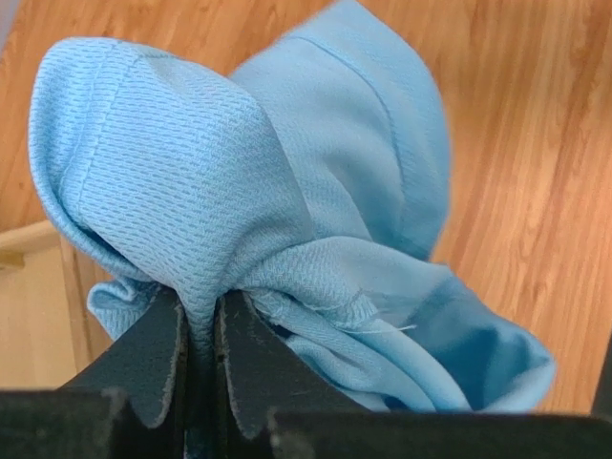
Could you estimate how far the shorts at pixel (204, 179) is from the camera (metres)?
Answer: 0.109
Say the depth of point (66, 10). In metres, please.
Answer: 0.708
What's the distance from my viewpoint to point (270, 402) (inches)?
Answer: 2.9
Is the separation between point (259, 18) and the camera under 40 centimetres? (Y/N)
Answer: N
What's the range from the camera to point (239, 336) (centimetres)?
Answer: 9.8
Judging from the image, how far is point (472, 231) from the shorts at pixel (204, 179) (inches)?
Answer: 19.4
